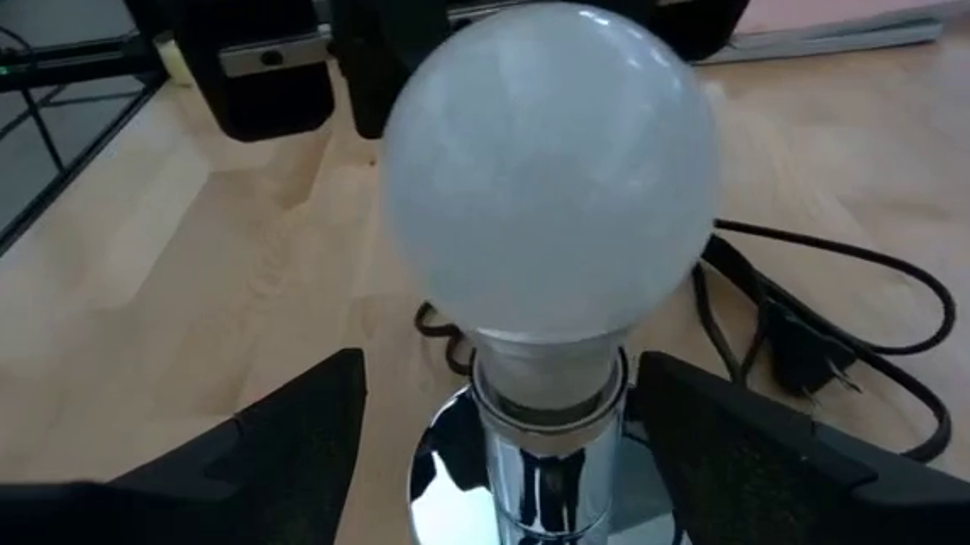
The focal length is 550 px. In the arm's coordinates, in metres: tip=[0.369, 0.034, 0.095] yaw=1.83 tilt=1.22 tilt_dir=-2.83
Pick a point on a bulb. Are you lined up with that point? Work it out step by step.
Bulb: at (552, 178)
Going straight down, the gripper lands at: (502, 369)
Offset right in the image ~ 0.011 m
Offset up in the image ~ -0.003 m
Image right, in the arm's axes = (cos(yaw), sin(yaw)) = (cos(1.83), sin(1.83)) = (-0.256, 0.967)
Image up, in the arm's axes = (-sin(yaw), cos(yaw)) = (-0.967, -0.256)
Move = offset right * image right + offset up * image up = 0.011 * (-0.256, 0.967) + (-0.003) * (-0.967, -0.256) = (0.000, 0.011) m
New position = tip + move = (0.369, 0.034) + (0.000, 0.011) = (0.369, 0.045) m
Length of the move = sqrt(0.000**2 + 0.011**2) = 0.011 m
Lined up (within 0.02 m)? 0.011 < 0.02, so yes
